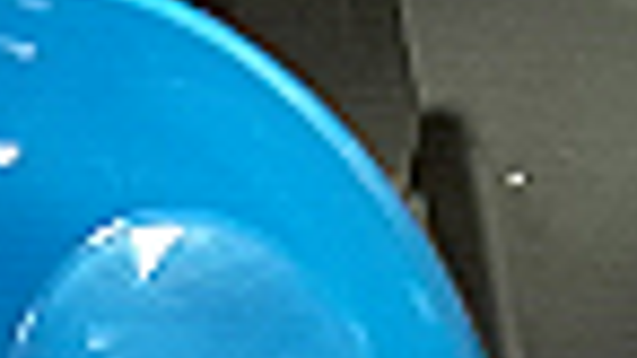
nearer the camera, the blue bowl seen at (47, 292) or point (327, 117) ... Point (327, 117).
point (109, 4) depth estimate ... 12.6 cm.
measured depth of point (126, 21) ... 12.9 cm.
